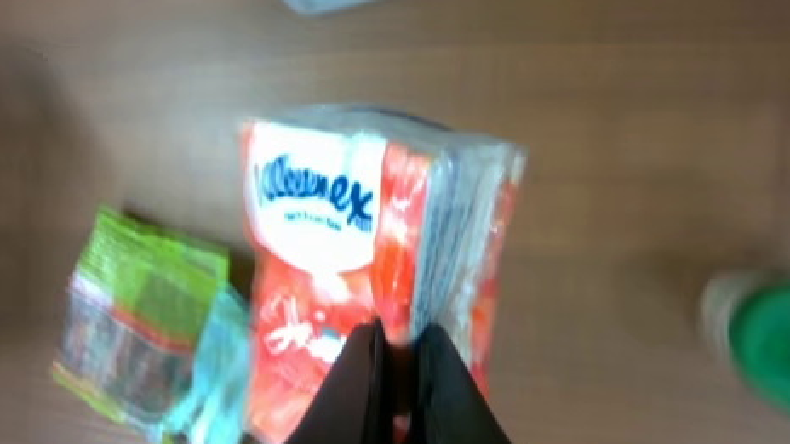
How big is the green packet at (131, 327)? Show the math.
True span ≈ 16.1 cm
Opposite edges: (103, 411), (166, 230)
Span in the image = √((166 - 103)² + (411 - 230)²) = 192 px
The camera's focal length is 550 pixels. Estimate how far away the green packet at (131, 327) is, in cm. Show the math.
Depth = focal length × true span / span in the image = 550 × 16.1 / 192 = 46.1 cm
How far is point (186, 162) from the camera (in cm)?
47.2
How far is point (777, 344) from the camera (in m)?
0.27
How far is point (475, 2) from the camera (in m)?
0.41
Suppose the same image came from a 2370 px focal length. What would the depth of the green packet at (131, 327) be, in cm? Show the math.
Depth = focal length × true span / span in the image = 2370 × 16.1 / 192 = 198.7 cm
